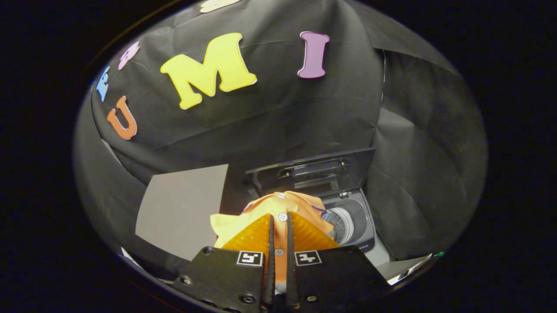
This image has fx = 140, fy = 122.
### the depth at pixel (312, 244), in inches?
roughly 3.0in

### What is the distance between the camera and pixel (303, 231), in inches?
roughly 3.7in

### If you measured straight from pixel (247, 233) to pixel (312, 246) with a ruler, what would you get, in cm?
roughly 5.0cm

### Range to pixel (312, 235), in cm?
roughly 8.7cm

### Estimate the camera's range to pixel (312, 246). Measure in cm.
roughly 7.5cm

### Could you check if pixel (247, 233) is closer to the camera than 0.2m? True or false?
true

